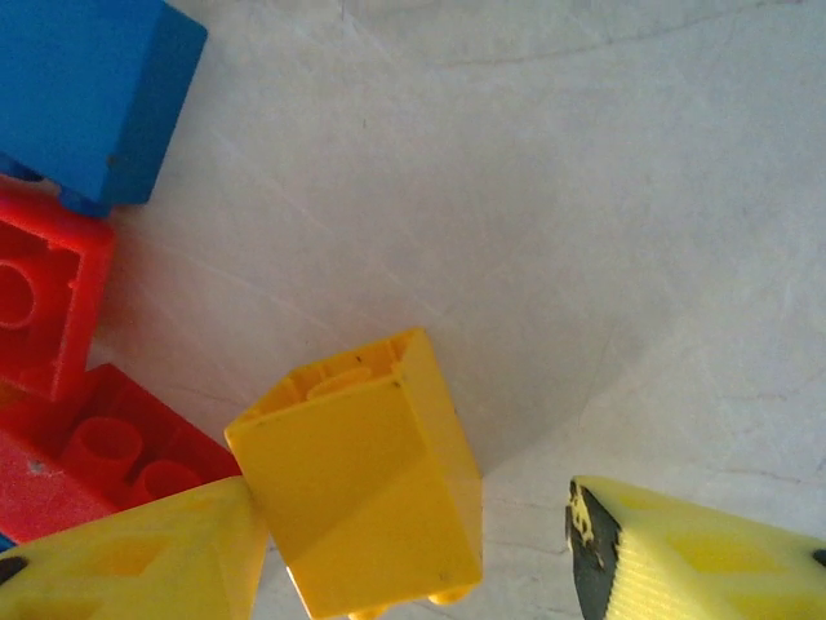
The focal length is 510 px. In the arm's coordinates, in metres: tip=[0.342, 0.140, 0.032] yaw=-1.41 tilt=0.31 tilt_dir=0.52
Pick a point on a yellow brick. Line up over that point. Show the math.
Yellow brick: pixel (362, 485)
Where the gripper would land: (415, 503)
Error right in the image ≈ -0.008 m
Error up in the image ≈ 0.009 m
Image right, in the arm's axes = (cos(yaw), sin(yaw)) = (cos(-1.41), sin(-1.41)) = (0.160, -0.987)
Image up, in the arm's axes = (-sin(yaw), cos(yaw)) = (0.987, 0.160)
Move = error right × image right + error up × image up = -0.008 × (0.160, -0.987) + 0.009 × (0.987, 0.160) = (0.008, 0.009) m
Target = tip + move = (0.342, 0.140) + (0.008, 0.009) = (0.350, 0.149) m
Length of the move = √(0.008² + 0.009²) = 0.012 m
Lined up before the move (within 0.02 m)? 0.012 < 0.02, so yes
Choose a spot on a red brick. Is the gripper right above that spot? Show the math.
Red brick: pixel (78, 465)
Where the gripper would land: (415, 503)
Error right in the image ≈ -0.060 m
Error up in the image ≈ 0.009 m
Image right, in the arm's axes = (cos(yaw), sin(yaw)) = (cos(-1.41), sin(-1.41)) = (0.160, -0.987)
Image up, in the arm's axes = (-sin(yaw), cos(yaw)) = (0.987, 0.160)
Move = error right × image right + error up × image up = -0.060 × (0.160, -0.987) + 0.009 × (0.987, 0.160) = (-0.001, 0.061) m
Target = tip + move = (0.342, 0.140) + (-0.001, 0.061) = (0.341, 0.201) m
Length of the move = √((-0.001)² + 0.061²) = 0.061 m
Lined up (within 0.02 m)? 0.061 ≥ 0.02, so no
